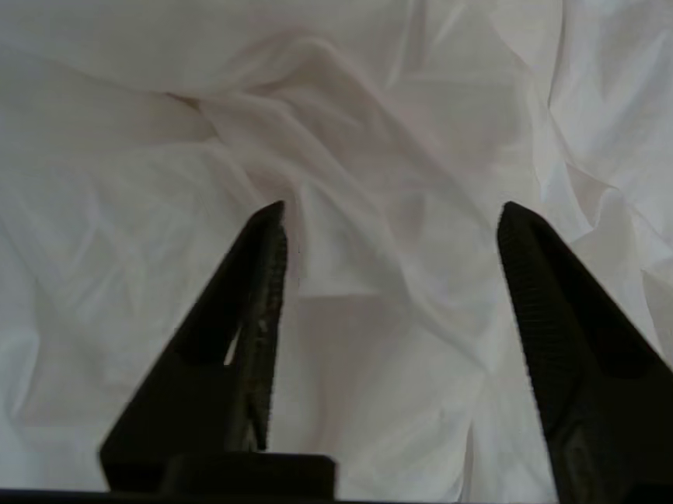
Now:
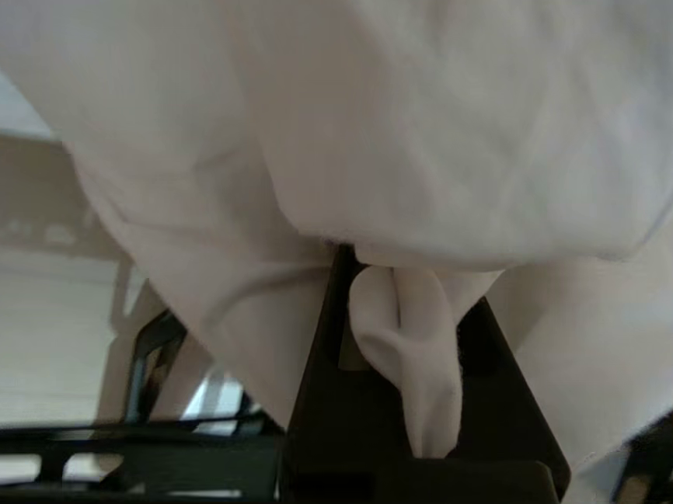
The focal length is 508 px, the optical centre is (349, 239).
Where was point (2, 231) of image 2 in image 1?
out of view
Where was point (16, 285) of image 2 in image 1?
out of view
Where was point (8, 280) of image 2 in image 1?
out of view
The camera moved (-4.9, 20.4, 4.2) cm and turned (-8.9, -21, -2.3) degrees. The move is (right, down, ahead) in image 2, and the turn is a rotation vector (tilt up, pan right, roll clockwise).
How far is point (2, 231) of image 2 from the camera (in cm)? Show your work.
In image 1: out of view, so can't triangulate
Depth: about 71.2 cm
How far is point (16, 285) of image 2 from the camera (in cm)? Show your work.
In image 1: out of view, so can't triangulate
Depth: about 73.4 cm
